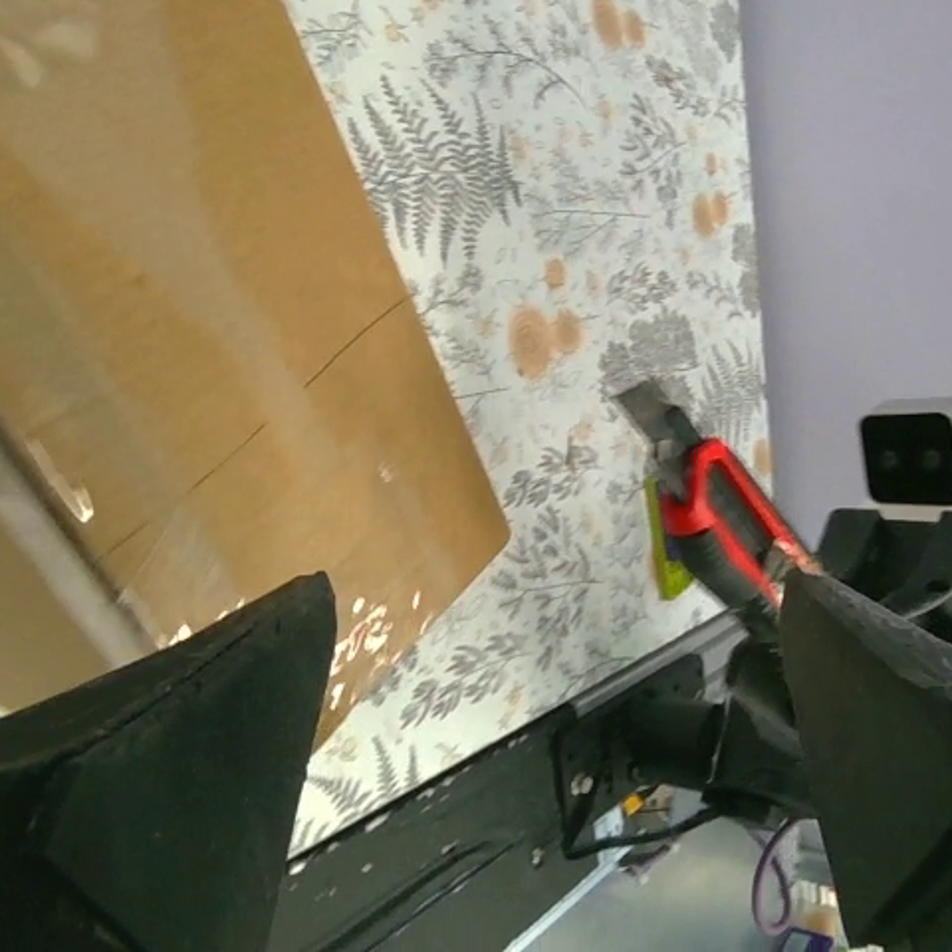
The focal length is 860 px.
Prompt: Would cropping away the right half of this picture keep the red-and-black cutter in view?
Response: No.

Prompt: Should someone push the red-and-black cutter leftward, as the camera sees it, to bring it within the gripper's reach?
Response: Yes.

